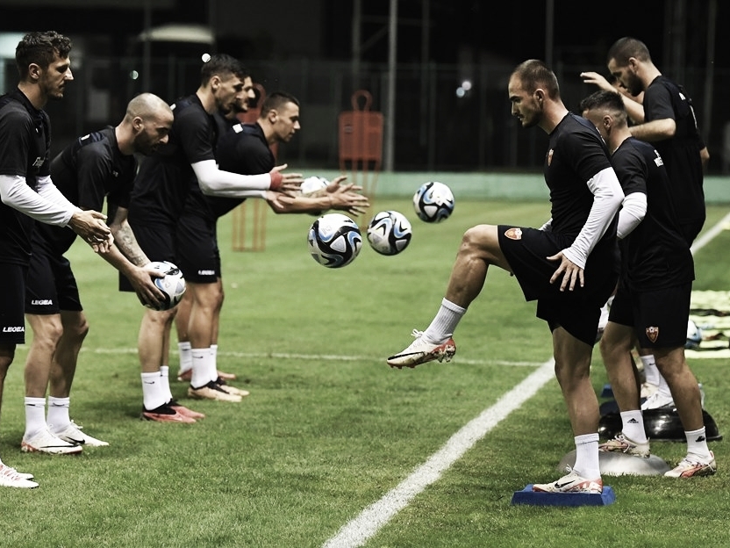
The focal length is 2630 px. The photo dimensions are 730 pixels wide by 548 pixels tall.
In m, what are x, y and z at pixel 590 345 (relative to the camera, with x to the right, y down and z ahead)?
(1.23, 0.39, 14.39)

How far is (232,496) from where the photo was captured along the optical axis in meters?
14.8

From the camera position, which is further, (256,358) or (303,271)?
(303,271)

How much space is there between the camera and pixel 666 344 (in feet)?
52.1

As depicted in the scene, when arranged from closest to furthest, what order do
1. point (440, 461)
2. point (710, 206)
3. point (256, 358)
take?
point (440, 461) < point (256, 358) < point (710, 206)

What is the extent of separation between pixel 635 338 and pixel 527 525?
156 inches

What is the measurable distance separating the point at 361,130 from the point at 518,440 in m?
57.2

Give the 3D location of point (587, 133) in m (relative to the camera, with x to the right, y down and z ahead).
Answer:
(1.18, -0.75, 14.01)

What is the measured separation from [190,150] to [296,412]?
213 centimetres

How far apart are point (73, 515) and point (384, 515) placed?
1652 mm

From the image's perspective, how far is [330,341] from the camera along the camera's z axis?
27.2 metres

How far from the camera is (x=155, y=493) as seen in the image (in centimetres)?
1486

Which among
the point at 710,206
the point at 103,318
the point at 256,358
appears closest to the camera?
the point at 256,358

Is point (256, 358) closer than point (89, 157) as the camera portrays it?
No

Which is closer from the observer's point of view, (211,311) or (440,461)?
(440,461)

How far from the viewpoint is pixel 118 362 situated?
24507 mm

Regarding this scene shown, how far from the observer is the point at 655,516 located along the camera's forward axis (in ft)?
46.0

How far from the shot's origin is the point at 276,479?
1563 cm

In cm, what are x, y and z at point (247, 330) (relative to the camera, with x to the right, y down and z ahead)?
(-128, 62, 2871)

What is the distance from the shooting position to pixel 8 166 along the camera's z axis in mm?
14586

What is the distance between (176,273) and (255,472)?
1.56 m

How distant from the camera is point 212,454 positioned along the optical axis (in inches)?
667

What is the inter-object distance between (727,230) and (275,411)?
39503mm
